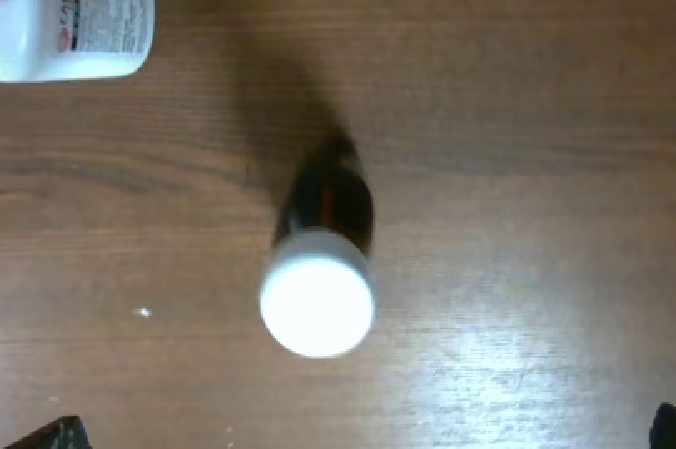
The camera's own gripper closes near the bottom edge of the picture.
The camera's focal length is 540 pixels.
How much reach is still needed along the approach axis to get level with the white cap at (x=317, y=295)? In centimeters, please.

4.7 centimeters.

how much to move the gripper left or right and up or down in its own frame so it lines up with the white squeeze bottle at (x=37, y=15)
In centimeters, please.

7.7 centimeters to the left; 6.9 centimeters up.

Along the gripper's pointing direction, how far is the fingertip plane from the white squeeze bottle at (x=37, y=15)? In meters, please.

0.072 meters.

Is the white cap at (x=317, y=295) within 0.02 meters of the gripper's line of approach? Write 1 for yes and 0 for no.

1

